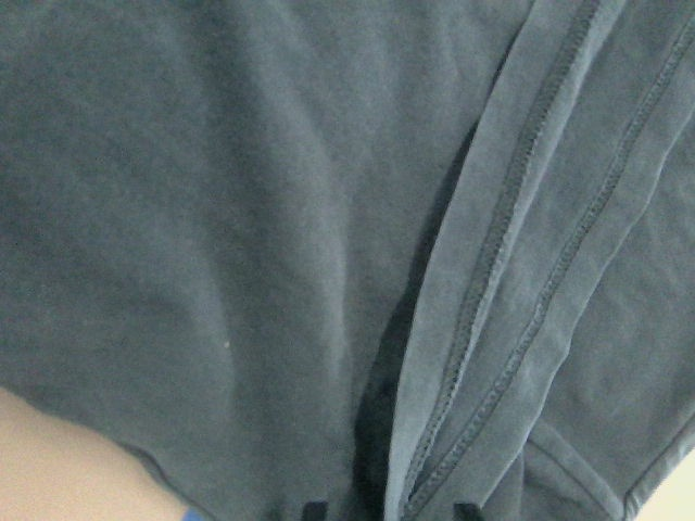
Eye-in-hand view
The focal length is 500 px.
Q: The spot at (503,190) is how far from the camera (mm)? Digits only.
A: 172
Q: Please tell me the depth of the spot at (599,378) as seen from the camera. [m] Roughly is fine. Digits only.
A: 0.19
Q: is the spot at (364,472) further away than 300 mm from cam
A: No
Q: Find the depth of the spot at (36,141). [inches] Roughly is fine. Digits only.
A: 5
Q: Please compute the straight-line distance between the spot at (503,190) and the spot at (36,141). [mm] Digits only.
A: 138
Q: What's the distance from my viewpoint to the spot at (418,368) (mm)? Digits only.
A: 160
